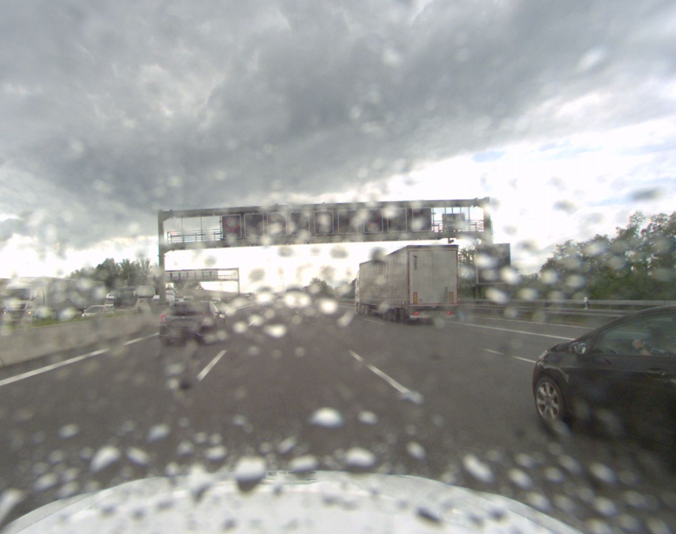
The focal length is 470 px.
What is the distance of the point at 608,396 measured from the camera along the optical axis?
188 inches

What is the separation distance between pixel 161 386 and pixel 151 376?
1103 mm

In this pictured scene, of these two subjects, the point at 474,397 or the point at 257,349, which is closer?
the point at 474,397

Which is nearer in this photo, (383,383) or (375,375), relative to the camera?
(383,383)

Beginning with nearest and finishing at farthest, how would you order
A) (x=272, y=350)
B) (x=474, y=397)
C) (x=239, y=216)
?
(x=474, y=397) → (x=272, y=350) → (x=239, y=216)

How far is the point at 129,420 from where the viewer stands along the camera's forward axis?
18.2 feet

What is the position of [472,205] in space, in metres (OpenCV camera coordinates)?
(10.08, -4.59, 38.61)

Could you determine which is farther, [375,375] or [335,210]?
[335,210]

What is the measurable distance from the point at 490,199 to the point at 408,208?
6352mm

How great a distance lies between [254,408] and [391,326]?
58.0ft

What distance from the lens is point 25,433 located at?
4.91m

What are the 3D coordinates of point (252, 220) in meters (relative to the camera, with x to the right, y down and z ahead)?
(-6.77, -3.56, 35.94)

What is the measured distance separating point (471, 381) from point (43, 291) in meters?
40.1

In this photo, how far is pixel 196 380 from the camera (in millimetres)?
8355

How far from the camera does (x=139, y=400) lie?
667cm

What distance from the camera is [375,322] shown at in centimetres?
2788

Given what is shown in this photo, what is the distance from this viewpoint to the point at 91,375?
8.89 meters

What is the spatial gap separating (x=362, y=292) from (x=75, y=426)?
3249 cm

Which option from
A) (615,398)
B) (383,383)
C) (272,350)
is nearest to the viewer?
(615,398)

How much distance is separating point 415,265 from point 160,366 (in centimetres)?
1520

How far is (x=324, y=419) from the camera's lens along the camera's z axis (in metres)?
5.83

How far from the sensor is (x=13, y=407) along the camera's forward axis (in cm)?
611

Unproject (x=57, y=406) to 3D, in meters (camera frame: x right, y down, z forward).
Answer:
(-4.06, 1.98, 6.21)
